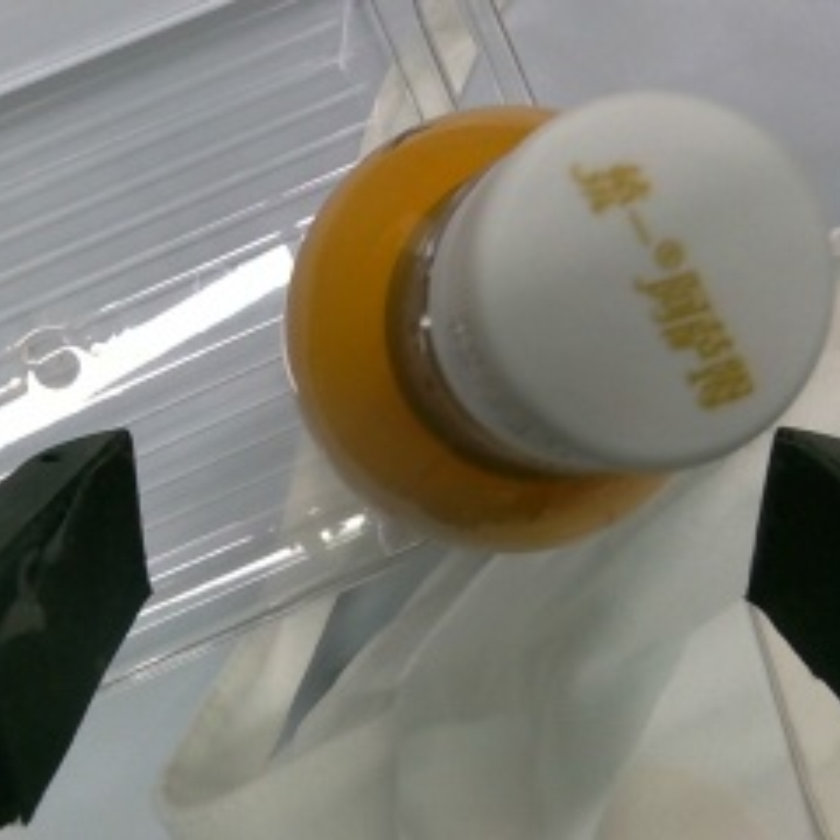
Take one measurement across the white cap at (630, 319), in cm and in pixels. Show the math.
Physical size: about 3.6 cm
Edge pixels: (630, 96), (630, 467)
Apparent size = 467 - 96 = 371 px
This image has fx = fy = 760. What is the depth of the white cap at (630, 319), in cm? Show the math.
Depth = focal length * physical size / apparent size = 760 * 3.6 / 371 = 7.4 cm
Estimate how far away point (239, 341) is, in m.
0.22
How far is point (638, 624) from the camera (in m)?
0.17
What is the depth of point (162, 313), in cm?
22.0
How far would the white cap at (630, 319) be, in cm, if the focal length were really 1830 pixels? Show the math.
Depth = focal length * physical size / apparent size = 1830 * 3.6 / 371 = 17.8 cm
